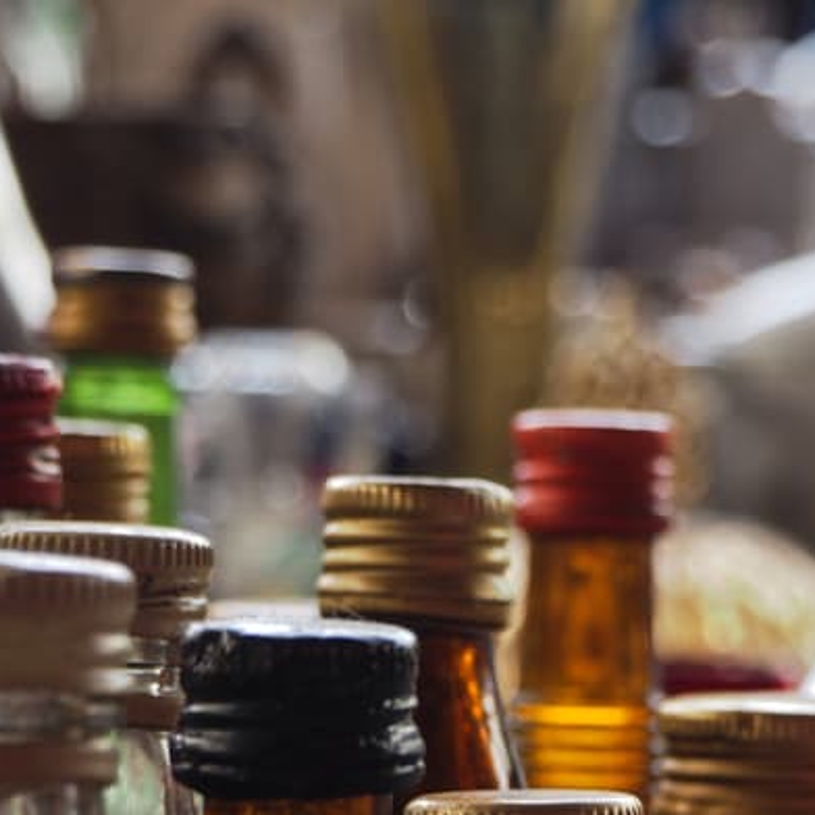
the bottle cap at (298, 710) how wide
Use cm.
Just about 2 cm.
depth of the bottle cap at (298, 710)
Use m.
Roughly 0.31 m from the viewpoint.
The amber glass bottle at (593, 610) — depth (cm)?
Around 43 cm.
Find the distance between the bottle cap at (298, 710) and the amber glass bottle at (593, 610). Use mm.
130 mm or so.
